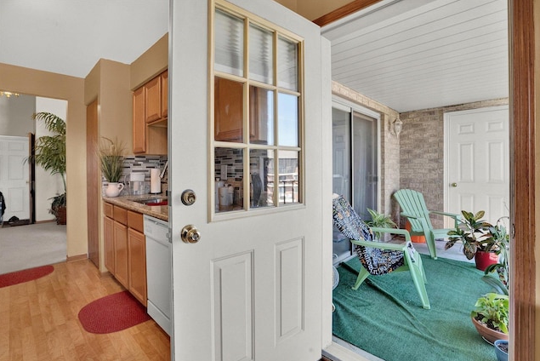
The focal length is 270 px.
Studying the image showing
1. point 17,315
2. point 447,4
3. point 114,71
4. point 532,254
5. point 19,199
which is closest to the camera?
point 532,254

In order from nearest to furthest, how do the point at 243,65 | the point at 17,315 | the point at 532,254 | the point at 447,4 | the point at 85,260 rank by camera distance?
the point at 532,254, the point at 243,65, the point at 447,4, the point at 17,315, the point at 85,260

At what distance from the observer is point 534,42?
3.14 feet

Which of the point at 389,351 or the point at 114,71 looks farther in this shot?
the point at 114,71

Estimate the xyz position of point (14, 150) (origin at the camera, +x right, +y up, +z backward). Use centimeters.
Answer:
(-563, 66, -593)

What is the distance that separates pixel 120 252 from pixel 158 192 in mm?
931

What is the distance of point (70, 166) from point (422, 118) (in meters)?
5.40

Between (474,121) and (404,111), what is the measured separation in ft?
3.42

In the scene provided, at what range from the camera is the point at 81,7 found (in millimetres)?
2171

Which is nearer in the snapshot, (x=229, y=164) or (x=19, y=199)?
(x=229, y=164)

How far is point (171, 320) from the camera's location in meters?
1.03

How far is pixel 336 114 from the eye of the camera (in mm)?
3381

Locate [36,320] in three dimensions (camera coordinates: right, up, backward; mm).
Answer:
(-1898, -1135, -2187)

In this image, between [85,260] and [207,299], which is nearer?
[207,299]

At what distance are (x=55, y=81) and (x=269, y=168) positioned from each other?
3573 mm

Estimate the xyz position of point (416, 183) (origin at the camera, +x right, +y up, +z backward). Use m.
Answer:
(2.53, -0.05, -4.65)

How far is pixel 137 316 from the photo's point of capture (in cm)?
225

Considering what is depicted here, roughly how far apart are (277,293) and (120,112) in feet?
9.33

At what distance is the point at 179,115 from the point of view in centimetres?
103

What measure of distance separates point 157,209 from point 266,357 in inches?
52.1

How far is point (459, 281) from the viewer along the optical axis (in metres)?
2.83

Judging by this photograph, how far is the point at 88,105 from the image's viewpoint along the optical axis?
3.54 metres

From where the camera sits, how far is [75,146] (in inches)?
140
